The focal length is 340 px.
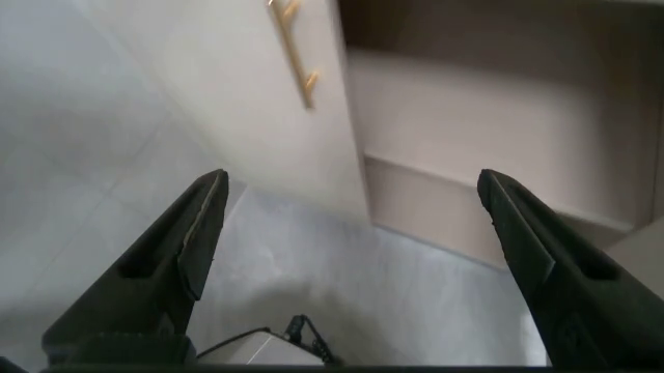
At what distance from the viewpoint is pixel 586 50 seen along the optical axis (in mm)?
538

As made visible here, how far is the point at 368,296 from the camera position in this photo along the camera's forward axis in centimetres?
82.7

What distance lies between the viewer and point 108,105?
1.878 ft

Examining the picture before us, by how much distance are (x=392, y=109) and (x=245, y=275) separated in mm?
601

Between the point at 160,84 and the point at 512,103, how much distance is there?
59.2 cm

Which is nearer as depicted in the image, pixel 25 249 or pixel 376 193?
pixel 25 249

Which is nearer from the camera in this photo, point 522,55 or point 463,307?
point 522,55

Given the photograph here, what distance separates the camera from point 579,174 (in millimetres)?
457

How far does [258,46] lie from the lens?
0.394m

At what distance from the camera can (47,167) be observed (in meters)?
0.534

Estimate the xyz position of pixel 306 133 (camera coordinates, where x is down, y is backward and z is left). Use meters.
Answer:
(-0.084, -0.534, 0.037)

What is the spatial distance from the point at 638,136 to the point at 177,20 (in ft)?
2.031

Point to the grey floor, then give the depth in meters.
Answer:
(123, 123), 0.621 meters

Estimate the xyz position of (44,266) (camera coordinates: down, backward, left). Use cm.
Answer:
(13.8, -58.6, 49.3)

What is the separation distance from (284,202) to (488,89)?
0.615 m

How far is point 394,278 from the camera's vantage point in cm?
83.5

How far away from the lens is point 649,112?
0.468 m

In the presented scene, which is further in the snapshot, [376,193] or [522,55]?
[376,193]
